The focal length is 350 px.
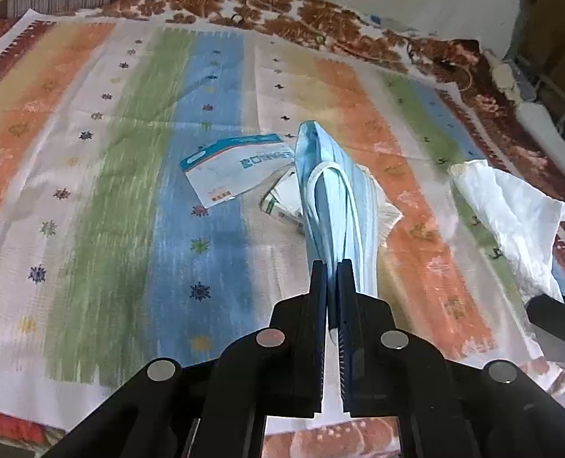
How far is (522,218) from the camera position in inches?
6.00

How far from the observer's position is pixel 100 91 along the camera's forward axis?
0.52 metres

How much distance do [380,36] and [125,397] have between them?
1.17 m

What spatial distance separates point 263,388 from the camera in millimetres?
73

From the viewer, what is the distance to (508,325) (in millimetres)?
416

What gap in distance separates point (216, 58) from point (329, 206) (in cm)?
68.4

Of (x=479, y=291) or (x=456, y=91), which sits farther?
(x=456, y=91)

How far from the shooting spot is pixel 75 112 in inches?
18.58

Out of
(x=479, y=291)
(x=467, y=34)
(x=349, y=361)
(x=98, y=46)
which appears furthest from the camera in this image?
(x=467, y=34)

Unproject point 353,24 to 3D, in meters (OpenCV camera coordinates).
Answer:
(0.215, -0.662, 0.970)

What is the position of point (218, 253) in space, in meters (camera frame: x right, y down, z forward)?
(-0.073, 0.028, 0.395)

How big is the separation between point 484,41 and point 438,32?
231 millimetres

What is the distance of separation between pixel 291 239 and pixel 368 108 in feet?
1.41

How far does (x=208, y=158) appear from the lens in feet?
1.52

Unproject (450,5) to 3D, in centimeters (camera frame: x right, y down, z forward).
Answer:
(60.9, -82.9, 98.7)

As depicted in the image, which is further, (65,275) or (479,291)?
(479,291)

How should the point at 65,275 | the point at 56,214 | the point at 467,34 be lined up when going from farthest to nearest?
the point at 467,34
the point at 56,214
the point at 65,275

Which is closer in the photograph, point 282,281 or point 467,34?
point 282,281

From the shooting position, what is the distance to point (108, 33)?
652 millimetres

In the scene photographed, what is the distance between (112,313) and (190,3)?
87.9 centimetres

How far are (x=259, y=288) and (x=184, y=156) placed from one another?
228mm

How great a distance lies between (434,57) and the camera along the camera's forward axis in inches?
39.76

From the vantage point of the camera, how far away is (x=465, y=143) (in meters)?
0.75
